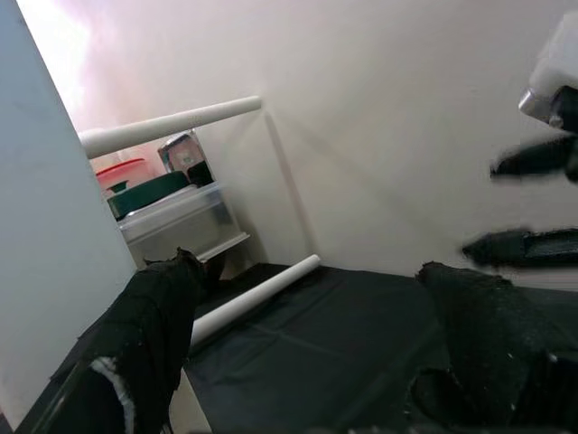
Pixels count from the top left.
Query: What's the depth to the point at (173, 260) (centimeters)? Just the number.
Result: 9.3
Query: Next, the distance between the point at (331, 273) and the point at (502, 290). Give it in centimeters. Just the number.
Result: 71.3
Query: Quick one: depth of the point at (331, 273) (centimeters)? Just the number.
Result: 77.9
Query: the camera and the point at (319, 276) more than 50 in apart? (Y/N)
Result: N
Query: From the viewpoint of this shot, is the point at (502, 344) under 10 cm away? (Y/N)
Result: Y
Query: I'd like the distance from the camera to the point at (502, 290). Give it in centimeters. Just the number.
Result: 7.5
